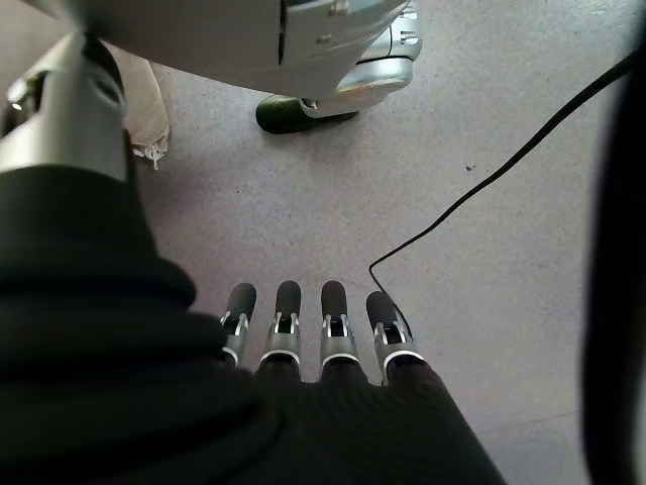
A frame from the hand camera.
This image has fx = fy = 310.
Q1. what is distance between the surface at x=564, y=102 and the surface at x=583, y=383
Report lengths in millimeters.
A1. ~623 mm

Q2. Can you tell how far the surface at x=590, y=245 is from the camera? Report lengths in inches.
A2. ~26.0 in

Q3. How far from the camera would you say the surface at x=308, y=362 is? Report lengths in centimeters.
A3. ~72.9 cm

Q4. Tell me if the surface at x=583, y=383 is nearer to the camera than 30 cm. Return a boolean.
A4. false

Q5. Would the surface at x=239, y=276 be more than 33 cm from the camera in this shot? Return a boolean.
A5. true

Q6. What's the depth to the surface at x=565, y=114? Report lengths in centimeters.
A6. ~59.0 cm

